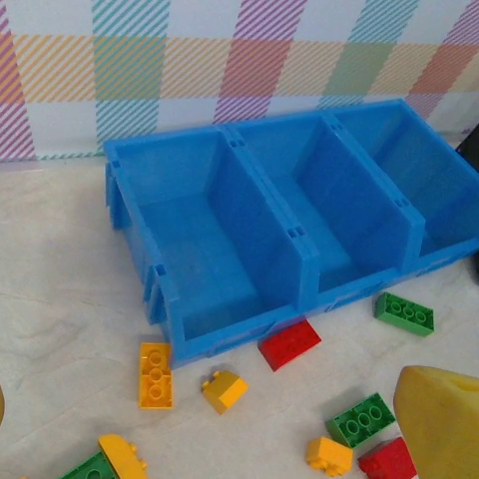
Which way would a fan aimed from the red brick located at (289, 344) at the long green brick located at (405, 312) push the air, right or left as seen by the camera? right
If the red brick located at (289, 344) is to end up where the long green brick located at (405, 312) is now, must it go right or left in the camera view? right
